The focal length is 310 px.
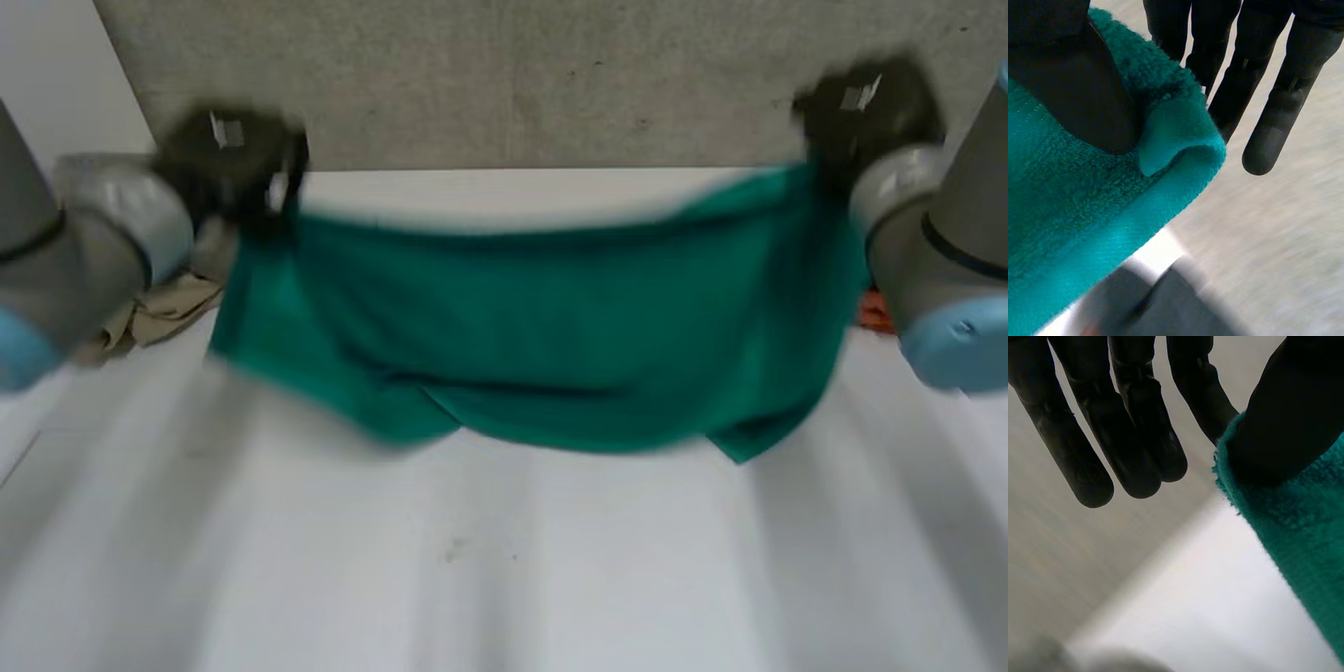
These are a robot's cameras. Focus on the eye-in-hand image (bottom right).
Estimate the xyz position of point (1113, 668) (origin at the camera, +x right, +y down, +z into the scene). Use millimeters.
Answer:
(-62, 164, 311)

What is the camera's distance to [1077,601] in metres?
0.57

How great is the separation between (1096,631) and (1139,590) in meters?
0.10

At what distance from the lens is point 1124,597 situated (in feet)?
1.90

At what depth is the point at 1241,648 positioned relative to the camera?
1.046 ft

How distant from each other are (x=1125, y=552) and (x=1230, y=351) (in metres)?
0.48

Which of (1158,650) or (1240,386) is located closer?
(1158,650)

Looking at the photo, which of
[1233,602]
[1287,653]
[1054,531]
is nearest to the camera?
[1287,653]

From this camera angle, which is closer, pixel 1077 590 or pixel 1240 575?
pixel 1240 575

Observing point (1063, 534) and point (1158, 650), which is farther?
point (1063, 534)

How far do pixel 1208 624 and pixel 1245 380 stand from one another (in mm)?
545

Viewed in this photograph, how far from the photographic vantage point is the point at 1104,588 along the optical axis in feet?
1.92

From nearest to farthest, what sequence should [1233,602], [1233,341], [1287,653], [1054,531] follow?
[1287,653]
[1233,602]
[1054,531]
[1233,341]

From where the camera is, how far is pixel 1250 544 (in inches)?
18.09

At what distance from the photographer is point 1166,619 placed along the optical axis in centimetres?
44.2

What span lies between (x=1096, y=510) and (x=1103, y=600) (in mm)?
170

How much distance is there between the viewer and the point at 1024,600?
0.53 metres

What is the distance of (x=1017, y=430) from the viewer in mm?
510

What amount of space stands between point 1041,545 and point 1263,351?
2.080ft

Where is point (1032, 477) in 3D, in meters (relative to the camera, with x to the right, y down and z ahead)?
(-0.241, -0.045, 0.523)

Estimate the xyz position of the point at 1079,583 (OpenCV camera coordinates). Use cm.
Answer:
(-17.3, 14.5, 56.6)

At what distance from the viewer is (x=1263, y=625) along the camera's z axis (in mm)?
326

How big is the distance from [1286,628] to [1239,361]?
1.915 ft
